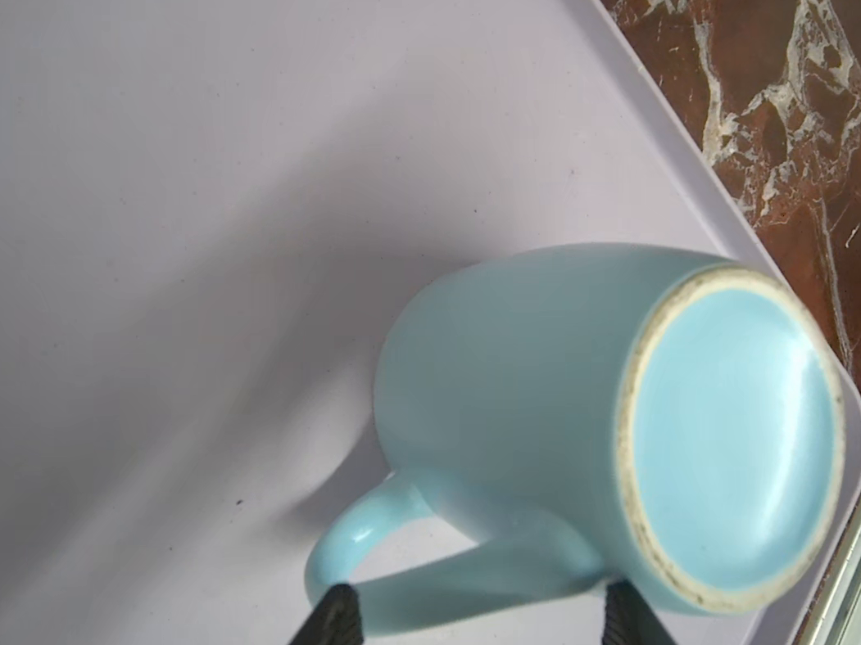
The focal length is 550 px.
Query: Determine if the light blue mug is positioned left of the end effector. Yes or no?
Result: no
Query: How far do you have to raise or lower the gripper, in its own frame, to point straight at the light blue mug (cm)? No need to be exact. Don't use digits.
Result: four centimetres up
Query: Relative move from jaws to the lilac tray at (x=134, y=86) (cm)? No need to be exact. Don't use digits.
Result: nine centimetres left, then seven centimetres up, then ten centimetres forward
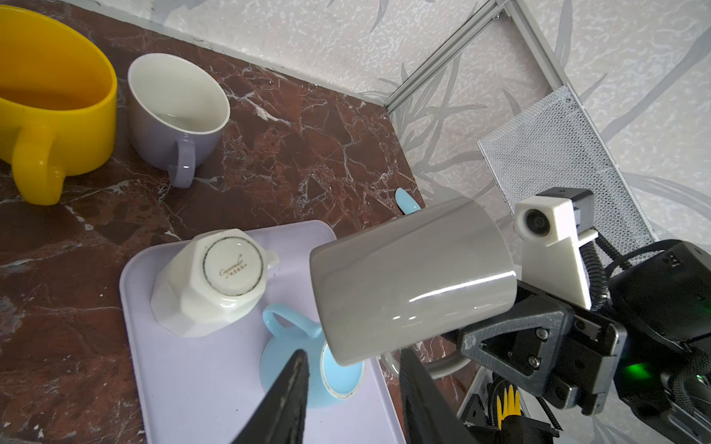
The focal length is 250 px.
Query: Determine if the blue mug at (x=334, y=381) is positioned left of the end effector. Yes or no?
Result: yes
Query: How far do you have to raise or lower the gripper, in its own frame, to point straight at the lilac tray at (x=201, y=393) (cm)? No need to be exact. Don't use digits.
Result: sixteen centimetres down
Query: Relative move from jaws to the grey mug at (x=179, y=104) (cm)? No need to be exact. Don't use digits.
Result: twenty centimetres left, then seven centimetres up, then twenty-six centimetres forward
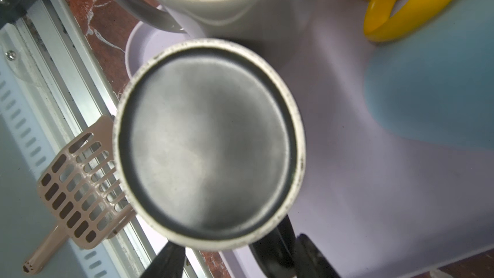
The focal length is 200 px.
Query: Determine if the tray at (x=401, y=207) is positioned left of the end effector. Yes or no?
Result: no
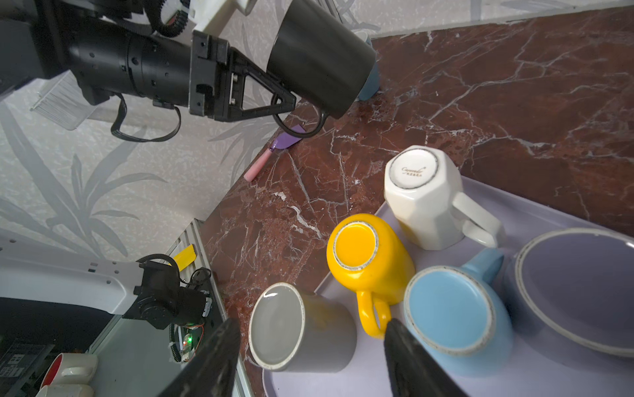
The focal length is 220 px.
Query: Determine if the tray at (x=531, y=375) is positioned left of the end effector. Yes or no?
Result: no
